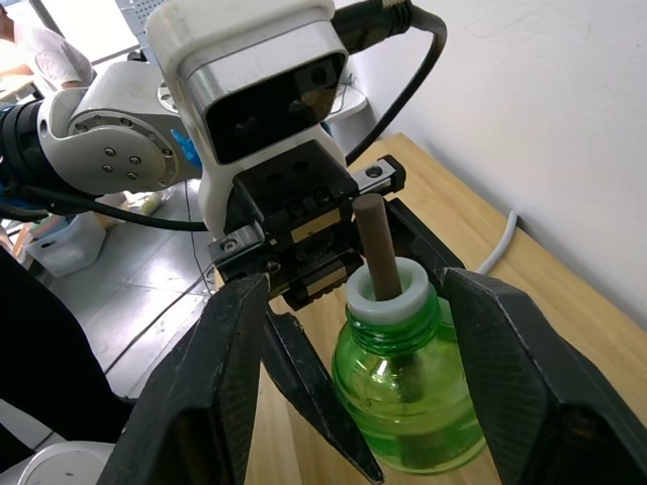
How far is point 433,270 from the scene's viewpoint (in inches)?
5.47

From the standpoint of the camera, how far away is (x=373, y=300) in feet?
0.36

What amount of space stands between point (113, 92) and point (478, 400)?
21.0 centimetres

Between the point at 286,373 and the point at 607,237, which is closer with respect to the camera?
the point at 286,373

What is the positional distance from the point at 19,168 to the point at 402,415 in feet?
0.75

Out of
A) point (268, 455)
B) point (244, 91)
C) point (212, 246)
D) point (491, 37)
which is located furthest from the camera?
point (491, 37)

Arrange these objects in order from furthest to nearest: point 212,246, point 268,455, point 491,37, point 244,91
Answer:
1. point 491,37
2. point 268,455
3. point 212,246
4. point 244,91

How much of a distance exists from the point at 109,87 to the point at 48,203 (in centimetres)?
8.0

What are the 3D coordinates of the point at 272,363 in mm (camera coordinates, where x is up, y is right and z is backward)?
(-34, -14, -115)

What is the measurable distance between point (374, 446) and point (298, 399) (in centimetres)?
2.4

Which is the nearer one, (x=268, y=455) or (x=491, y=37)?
(x=268, y=455)

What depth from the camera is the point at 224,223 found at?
0.484ft

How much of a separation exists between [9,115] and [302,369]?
0.21 metres

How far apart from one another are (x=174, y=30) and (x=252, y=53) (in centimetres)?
1.8

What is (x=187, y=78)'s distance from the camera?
95mm

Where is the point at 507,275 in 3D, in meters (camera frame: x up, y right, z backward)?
(-0.024, 0.152, -0.320)

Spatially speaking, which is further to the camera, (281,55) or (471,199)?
(471,199)

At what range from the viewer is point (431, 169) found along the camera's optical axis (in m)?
0.48

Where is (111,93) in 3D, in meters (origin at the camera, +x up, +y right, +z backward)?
(0.077, -0.106, -0.196)

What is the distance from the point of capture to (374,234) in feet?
0.33

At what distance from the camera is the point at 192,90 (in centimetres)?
9.7

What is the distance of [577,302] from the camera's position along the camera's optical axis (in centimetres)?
28.2

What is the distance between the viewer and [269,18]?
9.5 centimetres
